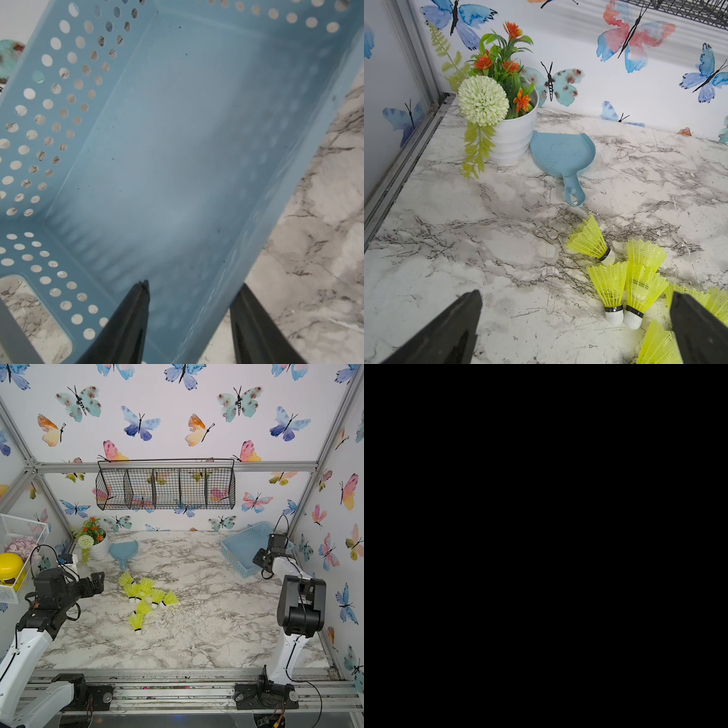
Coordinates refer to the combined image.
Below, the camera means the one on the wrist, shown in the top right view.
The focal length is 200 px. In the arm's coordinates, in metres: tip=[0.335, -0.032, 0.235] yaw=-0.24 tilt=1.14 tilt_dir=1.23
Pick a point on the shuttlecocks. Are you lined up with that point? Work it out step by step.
Shuttlecocks: at (611, 283)
Spot straight below the gripper: (539, 335)
Offset right in the picture ≈ 0.092 m
Offset up in the picture ≈ 0.056 m
Picture right, in the arm's axes = (cos(yaw), sin(yaw)) = (cos(-0.24), sin(-0.24)) = (0.971, -0.238)
Picture up, in the arm's axes = (-sin(yaw), cos(yaw)) = (0.238, 0.971)
Move = offset right * picture right + offset up * picture up = 0.092 * (0.971, -0.238) + 0.056 * (0.238, 0.971) = (0.103, 0.032) m
New position = tip + move = (0.335, -0.032) + (0.103, 0.032) = (0.438, 0.000) m
Distance to move = sqrt(0.103^2 + 0.032^2) = 0.108 m
Lined up (within 0.02 m)? 0.108 >= 0.02, so no
